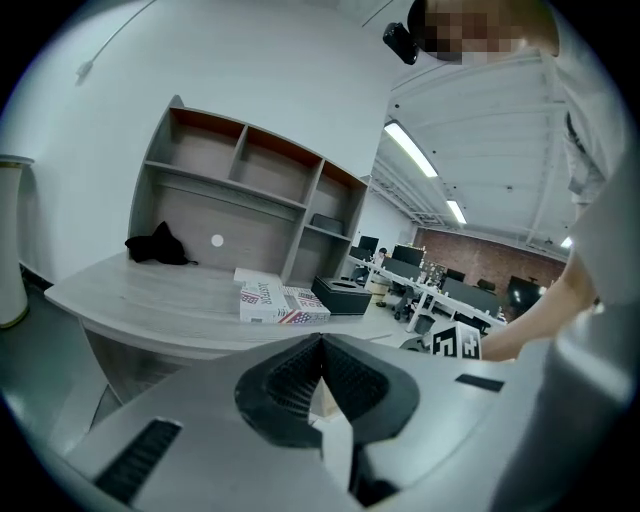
From this vantage point, how far off is the spot at (362, 261)?
1: 2.4 ft 2: 11.4 ft 3: 5.3 ft 4: 1.1 ft
2
For the spot at (272, 269) and the spot at (398, 146), whose distance to the camera is larger?
1: the spot at (398, 146) 2: the spot at (272, 269)
1
Distance of the spot at (332, 123) from the lens?
1: 2.0 ft 2: 6.4 ft 3: 11.4 ft 4: 3.6 ft
1
From where this photo was taken, how far away is the spot at (417, 328)?
1: 3.5 ft 2: 15.2 ft 3: 7.2 ft
3
distance from camera to the spot at (386, 132)?
1: 3.9 ft 2: 2.6 ft 3: 6.0 ft
3
Judging from the image, how far is the spot at (398, 146) from the spot at (272, 269)?
1: 9.1 ft 2: 12.9 ft 3: 18.1 ft 4: 25.6 ft
1
Compute the depth of the spot at (292, 329) in camera coordinates.
1: 1.2 ft 2: 0.3 ft 3: 0.6 ft
1
need distance the spot at (292, 329) to the spot at (417, 328)
1: 12.9 ft 2: 9.1 ft 3: 4.5 ft 4: 6.4 ft
2
